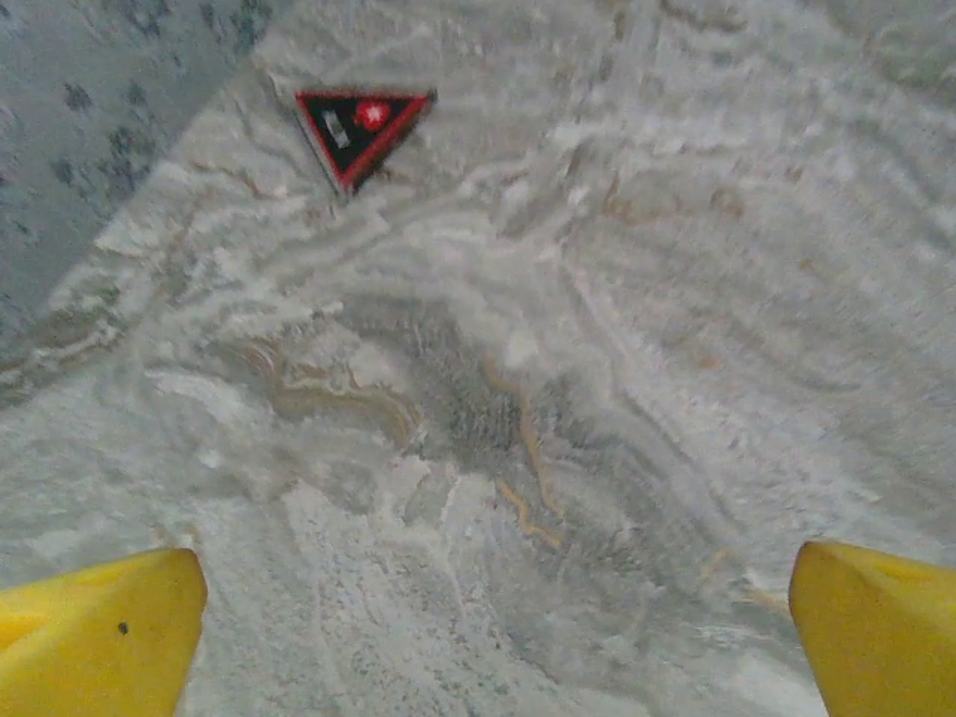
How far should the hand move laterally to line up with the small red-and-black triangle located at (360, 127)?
Left 5.7 cm.
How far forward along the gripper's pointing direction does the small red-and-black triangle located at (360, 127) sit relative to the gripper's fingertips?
Approx. 20.1 cm.
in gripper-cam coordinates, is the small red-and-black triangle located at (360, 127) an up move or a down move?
Up.
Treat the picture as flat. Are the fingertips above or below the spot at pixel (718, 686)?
Above.
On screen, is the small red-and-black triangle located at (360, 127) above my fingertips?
Yes.
